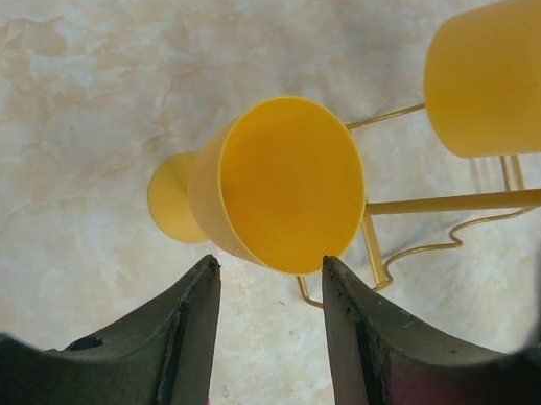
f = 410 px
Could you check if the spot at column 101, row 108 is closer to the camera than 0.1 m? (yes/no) no
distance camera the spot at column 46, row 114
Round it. about 0.29 m
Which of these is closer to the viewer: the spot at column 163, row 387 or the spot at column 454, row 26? the spot at column 163, row 387
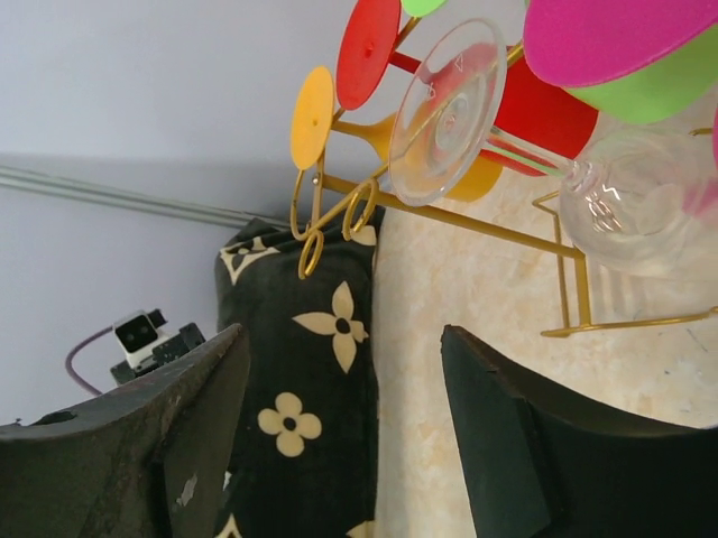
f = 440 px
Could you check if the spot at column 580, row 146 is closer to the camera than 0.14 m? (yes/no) no
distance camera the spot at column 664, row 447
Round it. about 0.05 m
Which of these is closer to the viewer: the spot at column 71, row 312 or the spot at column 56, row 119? the spot at column 56, row 119
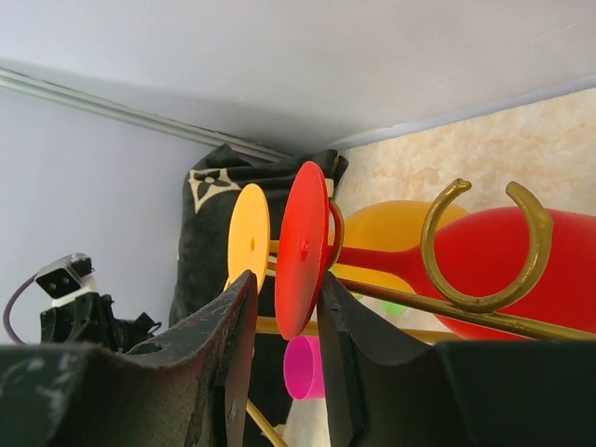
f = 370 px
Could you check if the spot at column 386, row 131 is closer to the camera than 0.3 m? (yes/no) no
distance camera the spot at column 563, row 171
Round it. about 0.39 m
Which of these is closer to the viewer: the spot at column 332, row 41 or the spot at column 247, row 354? the spot at column 247, row 354
